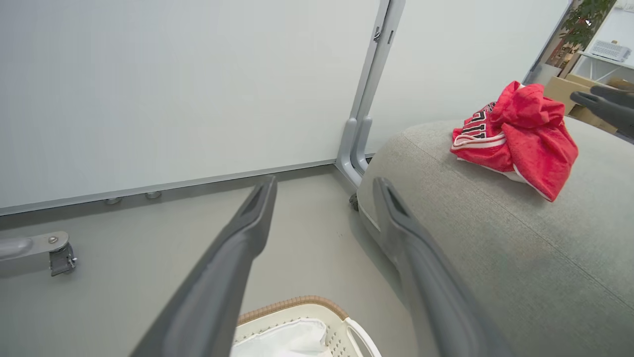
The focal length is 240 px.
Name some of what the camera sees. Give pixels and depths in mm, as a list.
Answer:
- clothing (520,134): 370 mm
- metal post (369,93): 777 mm
- seat (495,238): 377 mm

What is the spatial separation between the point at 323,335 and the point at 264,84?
1.890 feet

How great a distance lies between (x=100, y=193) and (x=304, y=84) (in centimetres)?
59.7

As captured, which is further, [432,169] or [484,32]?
[484,32]

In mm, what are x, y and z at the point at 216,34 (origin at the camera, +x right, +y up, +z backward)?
(-214, 324, -493)

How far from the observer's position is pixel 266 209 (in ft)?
0.312

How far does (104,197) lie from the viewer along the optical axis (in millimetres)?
595

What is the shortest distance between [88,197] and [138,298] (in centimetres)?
30.9

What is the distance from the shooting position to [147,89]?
0.496 metres

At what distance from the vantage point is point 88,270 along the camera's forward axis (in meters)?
0.495

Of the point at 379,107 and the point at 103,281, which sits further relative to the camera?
the point at 379,107

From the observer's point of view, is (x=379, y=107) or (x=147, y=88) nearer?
(x=147, y=88)

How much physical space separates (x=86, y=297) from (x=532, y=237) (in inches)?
31.89

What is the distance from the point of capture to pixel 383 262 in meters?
0.666

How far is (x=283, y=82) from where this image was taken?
62.4 cm

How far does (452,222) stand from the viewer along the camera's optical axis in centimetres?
42.9

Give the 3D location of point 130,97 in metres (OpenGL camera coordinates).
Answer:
(-0.396, 0.191, -0.491)

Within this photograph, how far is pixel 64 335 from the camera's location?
398mm
